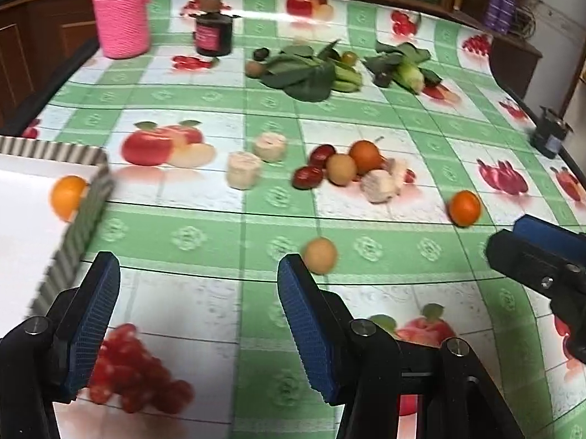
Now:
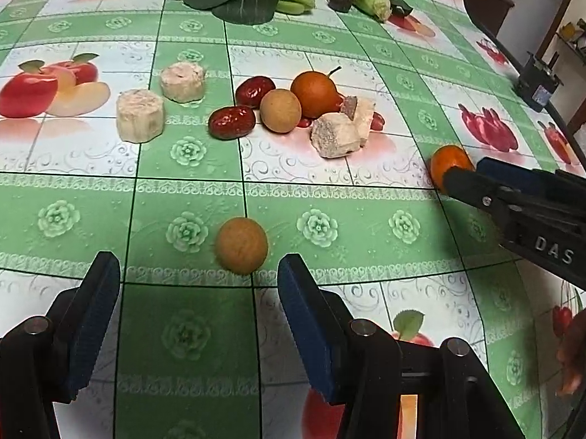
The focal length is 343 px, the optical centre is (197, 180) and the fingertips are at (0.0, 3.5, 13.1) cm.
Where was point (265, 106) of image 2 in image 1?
[330, 166]
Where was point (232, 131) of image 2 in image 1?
[308, 184]
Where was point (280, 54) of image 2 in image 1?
[338, 126]
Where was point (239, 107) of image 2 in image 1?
[312, 167]
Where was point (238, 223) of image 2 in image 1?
[317, 243]
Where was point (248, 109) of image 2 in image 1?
[319, 168]
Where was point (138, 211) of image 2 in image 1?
[247, 235]
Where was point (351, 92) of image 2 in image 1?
[391, 155]
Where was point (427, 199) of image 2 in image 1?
[447, 231]
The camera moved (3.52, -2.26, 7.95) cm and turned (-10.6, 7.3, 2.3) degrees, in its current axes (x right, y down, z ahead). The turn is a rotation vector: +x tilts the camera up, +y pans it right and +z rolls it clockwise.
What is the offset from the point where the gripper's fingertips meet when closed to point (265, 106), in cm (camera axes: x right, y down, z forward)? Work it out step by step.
Match in image 1: (330, 166)
Lens distortion: too large to triangulate
Depth ≈ 19.8 cm
Right of the camera = (x − centre x) × depth / focal length = (265 − 197) × 19.8 / 343 = 3.9 cm
Down from the camera = (y − centre y) × depth / focal length = (106 − 180) × 19.8 / 343 = -4.3 cm
From the fingertips = (right, down, depth) − fingertips = (3.9, -4.3, 19.8) − (0.0, 3.5, 13.1) = (3.9, -7.8, 6.7) cm
If I closed now, would that point be between the fingertips? no
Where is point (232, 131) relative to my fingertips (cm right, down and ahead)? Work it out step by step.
Match in image 1: (308, 184)
Lens distortion: too large to triangulate
Depth ≈ 19.6 cm
Right of the camera = (x − centre x) × depth / focal length = (232 − 197) × 19.6 / 343 = 2.0 cm
Down from the camera = (y − centre y) × depth / focal length = (131 − 180) × 19.6 / 343 = -2.8 cm
From the fingertips = (right, down, depth) − fingertips = (2.0, -2.8, 19.6) − (0.0, 3.5, 13.1) = (2.0, -6.3, 6.5) cm
If I closed now, would that point be between the fingertips? no
